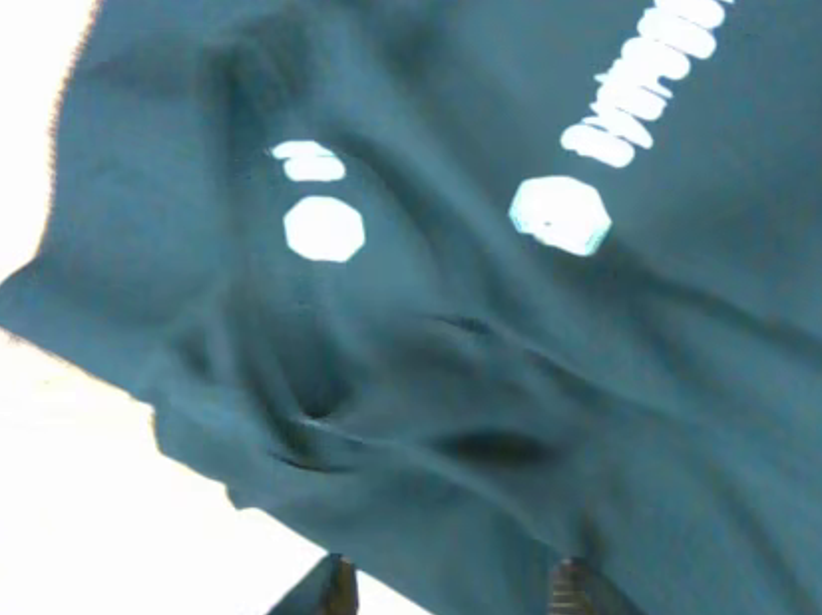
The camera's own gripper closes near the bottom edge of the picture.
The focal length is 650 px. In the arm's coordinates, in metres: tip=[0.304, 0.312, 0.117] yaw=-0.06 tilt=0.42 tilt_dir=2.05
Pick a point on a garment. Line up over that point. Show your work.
Garment: pixel (751, 407)
Going straight down, the gripper lands at: (537, 435)
Error right in the picture ~ 0.066 m
Error up in the picture ~ 0.012 m
Picture right, in the arm's axes = (cos(yaw), sin(yaw)) = (cos(-0.06), sin(-0.06)) = (0.998, -0.060)
Picture up, in the arm's axes = (-sin(yaw), cos(yaw)) = (0.060, 0.998)
Move = error right * picture right + error up * picture up = 0.066 * (0.998, -0.060) + 0.012 * (0.060, 0.998) = (0.067, 0.008) m
New position = tip + move = (0.304, 0.312) + (0.067, 0.008) = (0.371, 0.320) m
Length of the move = sqrt(0.067**2 + 0.008**2) = 0.067 m
Lined up before the move (within 0.02 m)? 0.067 >= 0.02, so no
